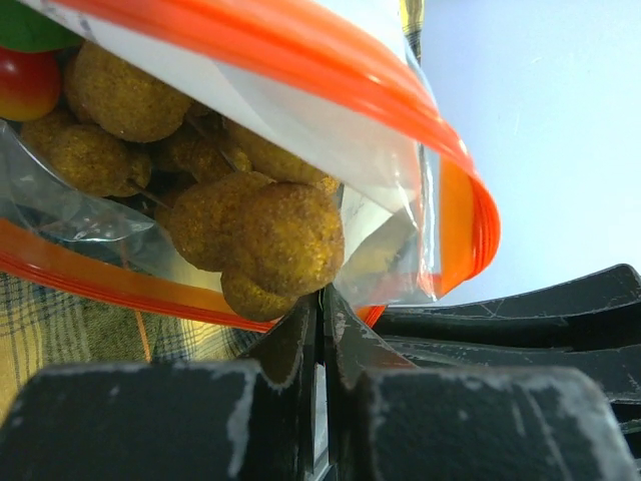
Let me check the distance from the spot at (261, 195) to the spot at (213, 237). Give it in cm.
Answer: 2.0 cm.
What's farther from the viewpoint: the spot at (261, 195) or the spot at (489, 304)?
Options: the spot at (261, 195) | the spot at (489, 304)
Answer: the spot at (489, 304)
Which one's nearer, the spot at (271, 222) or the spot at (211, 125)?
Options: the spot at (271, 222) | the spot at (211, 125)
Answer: the spot at (271, 222)
